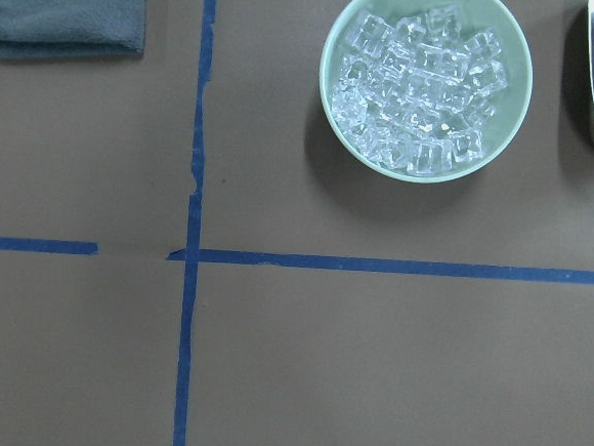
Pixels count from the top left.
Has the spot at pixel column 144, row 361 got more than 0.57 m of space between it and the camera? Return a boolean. False
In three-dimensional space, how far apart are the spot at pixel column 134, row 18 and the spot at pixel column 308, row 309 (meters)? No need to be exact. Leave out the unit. 0.25
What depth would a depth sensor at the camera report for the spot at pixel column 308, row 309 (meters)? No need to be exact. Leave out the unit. 0.36
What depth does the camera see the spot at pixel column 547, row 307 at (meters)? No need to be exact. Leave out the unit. 0.36
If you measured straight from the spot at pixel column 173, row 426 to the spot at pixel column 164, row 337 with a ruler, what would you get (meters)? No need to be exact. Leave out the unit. 0.07
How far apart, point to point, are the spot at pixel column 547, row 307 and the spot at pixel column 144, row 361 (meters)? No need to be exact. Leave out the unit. 0.31
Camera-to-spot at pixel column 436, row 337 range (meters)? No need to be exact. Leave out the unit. 0.36
